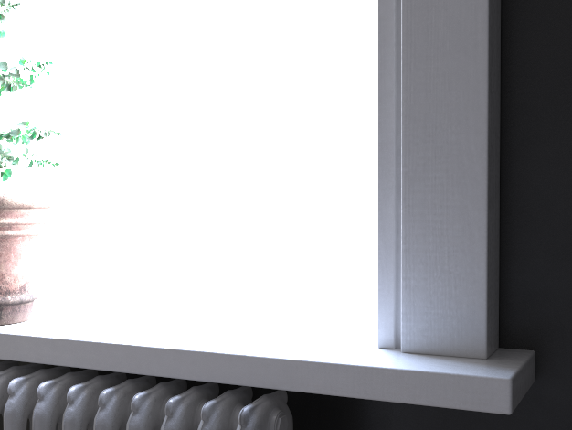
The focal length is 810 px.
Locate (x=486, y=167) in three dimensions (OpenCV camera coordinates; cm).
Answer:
(40, -9, 163)

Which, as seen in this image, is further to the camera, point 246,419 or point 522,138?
point 522,138

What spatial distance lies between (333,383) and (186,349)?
35cm

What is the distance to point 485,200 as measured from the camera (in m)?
1.64

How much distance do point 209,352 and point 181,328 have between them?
1.05ft

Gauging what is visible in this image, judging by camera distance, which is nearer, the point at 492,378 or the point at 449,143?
the point at 492,378

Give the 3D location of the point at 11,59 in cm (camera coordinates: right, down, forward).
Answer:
(-94, -53, 276)

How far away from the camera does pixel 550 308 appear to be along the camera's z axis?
67.7 inches

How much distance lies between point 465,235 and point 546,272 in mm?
214

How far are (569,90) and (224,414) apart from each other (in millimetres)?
983

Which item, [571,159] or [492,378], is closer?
[492,378]

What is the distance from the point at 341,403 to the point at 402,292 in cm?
37

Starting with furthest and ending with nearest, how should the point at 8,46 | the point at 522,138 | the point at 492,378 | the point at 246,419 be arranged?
the point at 8,46 → the point at 522,138 → the point at 246,419 → the point at 492,378

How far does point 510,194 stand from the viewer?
175cm

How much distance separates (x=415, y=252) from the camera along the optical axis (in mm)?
1698

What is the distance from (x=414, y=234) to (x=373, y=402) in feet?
1.46

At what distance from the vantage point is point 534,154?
173 cm

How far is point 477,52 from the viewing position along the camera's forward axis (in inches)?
64.5

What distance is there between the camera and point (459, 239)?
1658mm

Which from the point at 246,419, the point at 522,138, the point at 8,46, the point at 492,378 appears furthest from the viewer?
the point at 8,46

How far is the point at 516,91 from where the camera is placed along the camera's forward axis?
1.74 meters

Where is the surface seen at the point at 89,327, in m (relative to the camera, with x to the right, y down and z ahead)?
(-0.50, 0.29, 2.05)

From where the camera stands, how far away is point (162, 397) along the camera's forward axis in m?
1.78
